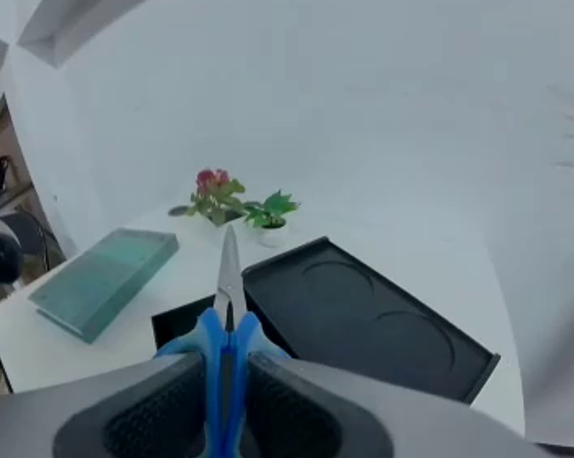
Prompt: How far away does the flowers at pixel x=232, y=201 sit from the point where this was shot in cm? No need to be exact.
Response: 40

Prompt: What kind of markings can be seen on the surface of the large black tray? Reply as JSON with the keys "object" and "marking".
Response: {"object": "large black tray", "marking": "curved lines"}

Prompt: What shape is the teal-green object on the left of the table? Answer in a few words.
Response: A flat rectangular box

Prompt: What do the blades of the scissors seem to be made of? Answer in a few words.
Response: Shiny metal

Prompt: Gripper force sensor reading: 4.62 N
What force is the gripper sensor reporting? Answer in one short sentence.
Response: The gripper force sensor reads 4.62 N.

